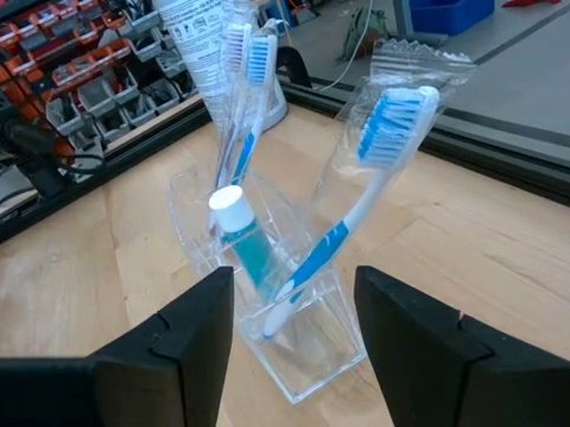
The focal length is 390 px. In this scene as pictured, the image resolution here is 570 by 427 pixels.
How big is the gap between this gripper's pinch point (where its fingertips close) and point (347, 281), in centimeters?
17.2

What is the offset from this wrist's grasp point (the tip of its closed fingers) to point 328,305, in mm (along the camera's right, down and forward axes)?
(27, 43, 153)

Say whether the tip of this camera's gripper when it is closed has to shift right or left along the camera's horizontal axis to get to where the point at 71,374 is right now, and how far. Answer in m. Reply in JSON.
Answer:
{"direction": "left", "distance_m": 0.021}

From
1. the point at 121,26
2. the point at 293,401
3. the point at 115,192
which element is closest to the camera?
the point at 293,401

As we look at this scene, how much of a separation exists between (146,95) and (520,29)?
7.436 feet

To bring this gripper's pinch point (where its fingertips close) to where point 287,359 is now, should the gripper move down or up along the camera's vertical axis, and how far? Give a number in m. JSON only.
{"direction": "down", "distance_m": 0.073}

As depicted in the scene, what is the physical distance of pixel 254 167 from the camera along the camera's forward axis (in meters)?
0.452

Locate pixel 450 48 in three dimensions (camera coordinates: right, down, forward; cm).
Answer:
(107.7, -108.3, 257.5)

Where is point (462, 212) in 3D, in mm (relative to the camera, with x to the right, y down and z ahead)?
(128, 0, 287)

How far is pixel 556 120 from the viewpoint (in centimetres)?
165.9

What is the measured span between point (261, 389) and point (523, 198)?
0.220 meters

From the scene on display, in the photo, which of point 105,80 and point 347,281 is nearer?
point 347,281

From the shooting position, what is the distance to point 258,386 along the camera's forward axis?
233 millimetres

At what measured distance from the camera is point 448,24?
8.582ft

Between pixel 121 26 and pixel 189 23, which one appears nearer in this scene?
pixel 189 23

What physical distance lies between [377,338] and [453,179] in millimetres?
259

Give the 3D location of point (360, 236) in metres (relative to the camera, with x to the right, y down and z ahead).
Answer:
(0.058, 0.018, 0.303)

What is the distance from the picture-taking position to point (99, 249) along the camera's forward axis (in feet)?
1.404

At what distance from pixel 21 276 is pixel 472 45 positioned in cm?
278.1

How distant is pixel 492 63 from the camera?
2226 mm

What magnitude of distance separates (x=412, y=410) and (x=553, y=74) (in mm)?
2356

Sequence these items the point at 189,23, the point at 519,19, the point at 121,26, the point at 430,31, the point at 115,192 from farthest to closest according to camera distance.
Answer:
the point at 430,31 > the point at 519,19 > the point at 121,26 > the point at 115,192 > the point at 189,23

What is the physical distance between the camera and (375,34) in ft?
9.675

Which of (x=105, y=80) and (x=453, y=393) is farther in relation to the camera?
(x=105, y=80)

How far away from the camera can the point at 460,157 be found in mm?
325

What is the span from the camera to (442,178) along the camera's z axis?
1.060 ft
